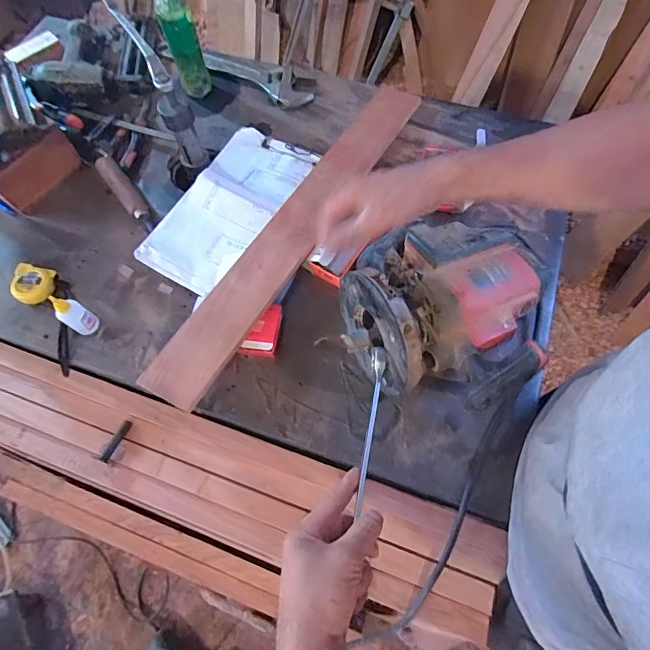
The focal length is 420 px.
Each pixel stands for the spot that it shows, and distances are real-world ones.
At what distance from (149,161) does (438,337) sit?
600 millimetres

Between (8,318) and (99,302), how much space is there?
0.134m

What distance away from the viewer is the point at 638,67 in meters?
1.278

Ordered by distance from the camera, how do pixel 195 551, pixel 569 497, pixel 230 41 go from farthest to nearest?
pixel 230 41 > pixel 195 551 > pixel 569 497

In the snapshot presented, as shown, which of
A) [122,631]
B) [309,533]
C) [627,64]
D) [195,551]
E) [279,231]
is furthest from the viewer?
[627,64]

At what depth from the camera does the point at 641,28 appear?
1.224m

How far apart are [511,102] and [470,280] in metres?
1.284

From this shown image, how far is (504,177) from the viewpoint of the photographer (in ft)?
1.283

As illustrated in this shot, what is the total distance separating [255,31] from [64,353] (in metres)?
1.315

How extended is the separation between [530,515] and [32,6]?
2653 mm

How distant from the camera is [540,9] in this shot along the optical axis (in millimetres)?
1258

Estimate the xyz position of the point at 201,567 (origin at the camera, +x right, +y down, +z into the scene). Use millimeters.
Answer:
(-219, 429, 751)

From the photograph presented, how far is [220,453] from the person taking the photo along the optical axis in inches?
22.68

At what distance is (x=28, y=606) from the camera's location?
3.755 feet

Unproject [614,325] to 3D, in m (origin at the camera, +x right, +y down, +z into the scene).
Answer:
(0.948, 0.003, 1.387)

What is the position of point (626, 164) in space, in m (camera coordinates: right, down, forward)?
(0.242, -0.129, 0.341)

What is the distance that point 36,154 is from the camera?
0.682 meters

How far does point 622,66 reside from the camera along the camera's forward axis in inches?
50.95

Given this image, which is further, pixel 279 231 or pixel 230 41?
pixel 230 41

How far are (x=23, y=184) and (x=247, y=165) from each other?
360 millimetres

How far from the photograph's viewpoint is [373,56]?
1.584 metres

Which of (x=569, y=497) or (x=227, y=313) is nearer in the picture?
(x=569, y=497)

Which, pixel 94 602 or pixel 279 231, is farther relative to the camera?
pixel 94 602
